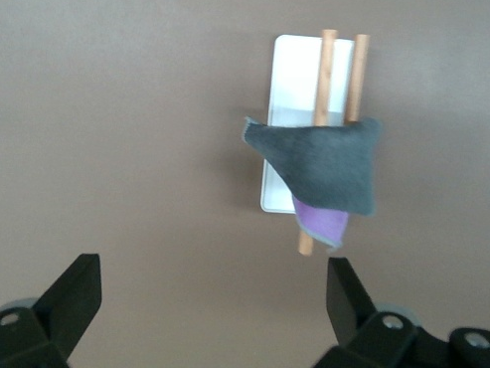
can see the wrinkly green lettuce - False.
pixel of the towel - (327, 164)
